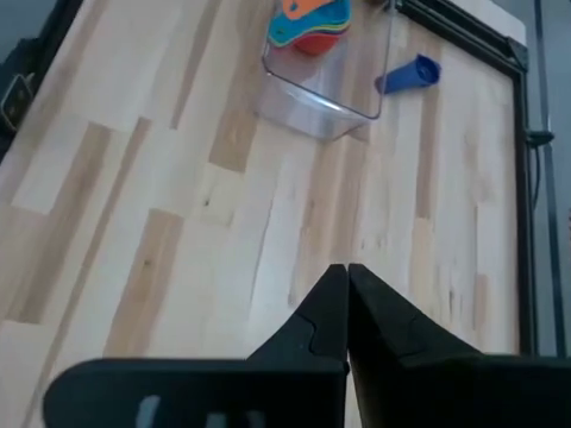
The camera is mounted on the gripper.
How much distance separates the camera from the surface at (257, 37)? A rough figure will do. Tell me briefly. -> 554 mm or so.
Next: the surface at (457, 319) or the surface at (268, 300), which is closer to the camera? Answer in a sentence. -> It's the surface at (268, 300).
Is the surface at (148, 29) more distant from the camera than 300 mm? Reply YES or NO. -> YES
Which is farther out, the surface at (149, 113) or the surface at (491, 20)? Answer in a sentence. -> The surface at (491, 20) is farther.
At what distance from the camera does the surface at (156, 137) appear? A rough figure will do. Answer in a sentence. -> It's about 457 mm away.
